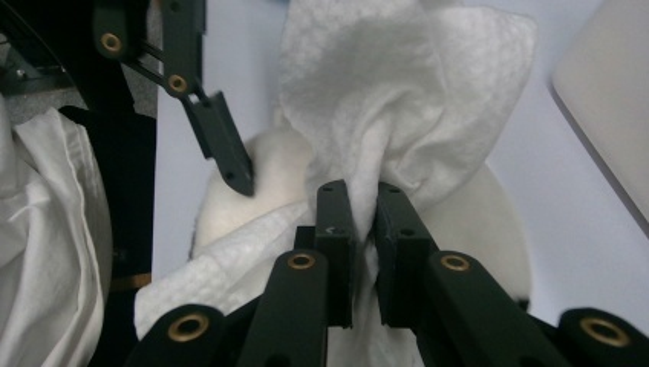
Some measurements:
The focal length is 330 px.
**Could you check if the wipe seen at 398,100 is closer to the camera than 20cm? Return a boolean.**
true

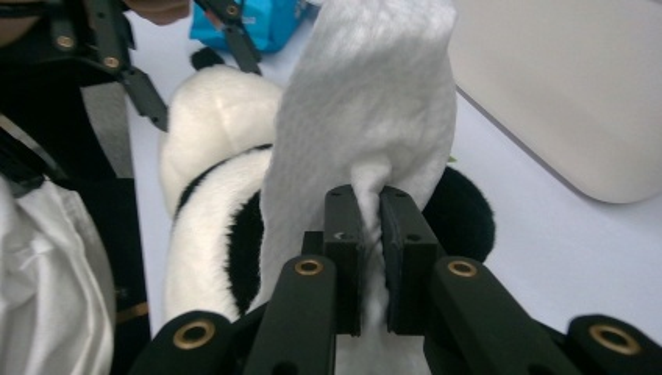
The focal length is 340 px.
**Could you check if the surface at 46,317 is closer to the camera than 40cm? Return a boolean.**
true

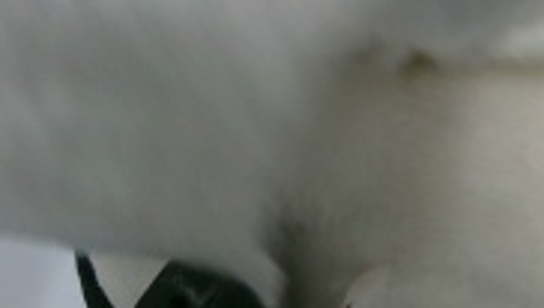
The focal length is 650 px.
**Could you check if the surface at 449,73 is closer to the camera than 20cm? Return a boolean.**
true

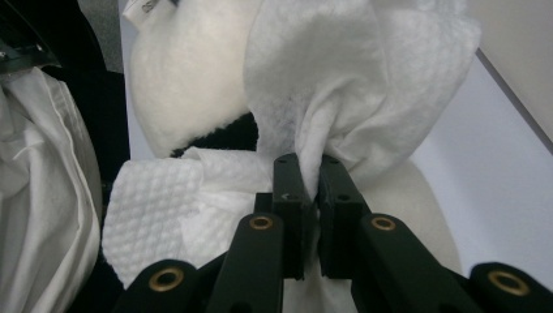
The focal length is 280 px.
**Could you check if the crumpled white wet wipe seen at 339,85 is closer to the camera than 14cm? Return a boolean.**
true

